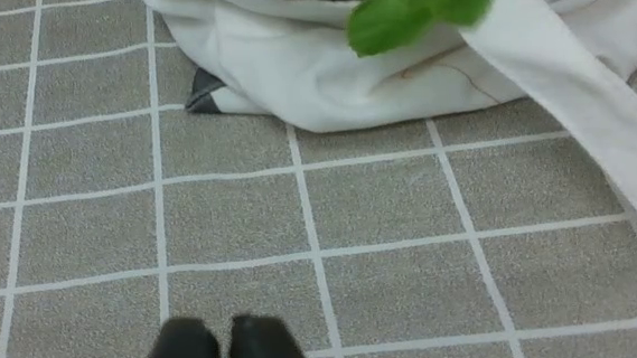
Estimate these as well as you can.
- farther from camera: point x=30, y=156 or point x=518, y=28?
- Point x=30, y=156
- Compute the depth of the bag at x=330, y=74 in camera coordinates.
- About 316 millimeters
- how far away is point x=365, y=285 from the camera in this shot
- About 292 millimeters
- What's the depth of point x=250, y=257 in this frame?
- About 299 millimeters
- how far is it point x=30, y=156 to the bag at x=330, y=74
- About 104 millimeters
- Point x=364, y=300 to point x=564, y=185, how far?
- About 76 millimeters
